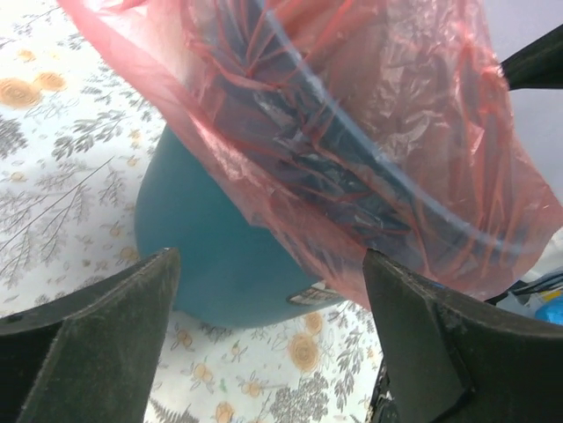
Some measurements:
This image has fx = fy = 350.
Prompt: How far in front of the end effector tip, along its axis, is the bag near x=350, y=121? A rough figure will do.
Response: Around 18 mm.

Prompt: Which way should the end effector shift to line up with the bag, left or right?
Response: Right.

